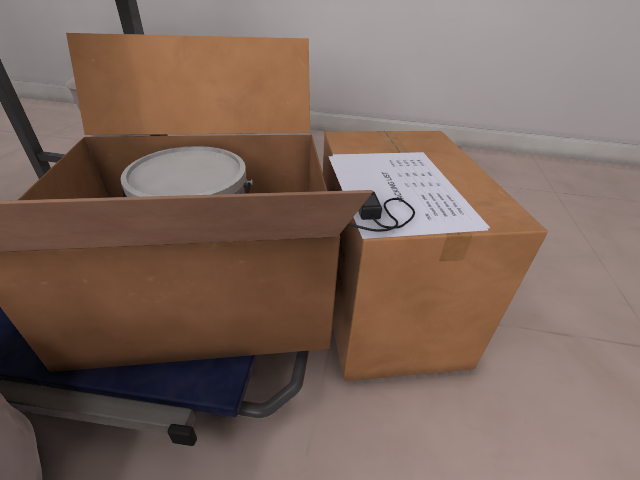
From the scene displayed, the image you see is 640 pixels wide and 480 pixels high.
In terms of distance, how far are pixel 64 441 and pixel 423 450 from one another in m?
0.676

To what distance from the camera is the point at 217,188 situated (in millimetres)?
652

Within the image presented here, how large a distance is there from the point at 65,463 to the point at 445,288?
0.748 m

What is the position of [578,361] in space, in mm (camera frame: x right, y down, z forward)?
(616, 290, 843)

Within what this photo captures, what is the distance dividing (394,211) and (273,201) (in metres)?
0.326

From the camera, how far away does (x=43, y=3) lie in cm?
187.4

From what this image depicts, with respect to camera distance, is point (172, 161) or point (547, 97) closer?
point (172, 161)

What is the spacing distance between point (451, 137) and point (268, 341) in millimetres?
1611

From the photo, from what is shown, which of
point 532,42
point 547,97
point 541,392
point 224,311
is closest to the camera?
point 224,311

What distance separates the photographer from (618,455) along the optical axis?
2.228ft

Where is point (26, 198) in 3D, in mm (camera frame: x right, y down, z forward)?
(-480, -68, 579)

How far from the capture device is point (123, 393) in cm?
59.8

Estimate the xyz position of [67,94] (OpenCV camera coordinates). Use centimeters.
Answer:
(-153.8, -88.6, 215.3)

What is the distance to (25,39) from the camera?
6.605 feet

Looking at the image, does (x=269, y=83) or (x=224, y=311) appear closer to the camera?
(x=224, y=311)

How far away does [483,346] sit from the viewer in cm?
76.0

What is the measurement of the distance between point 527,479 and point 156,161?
94.3 centimetres

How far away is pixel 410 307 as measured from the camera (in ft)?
2.130

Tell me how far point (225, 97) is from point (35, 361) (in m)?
0.631

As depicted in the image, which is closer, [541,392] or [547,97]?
[541,392]

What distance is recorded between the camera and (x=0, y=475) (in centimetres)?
47.3

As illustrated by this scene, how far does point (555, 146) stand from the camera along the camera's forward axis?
177.7 cm

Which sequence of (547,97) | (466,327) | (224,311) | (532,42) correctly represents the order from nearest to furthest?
(224,311)
(466,327)
(532,42)
(547,97)
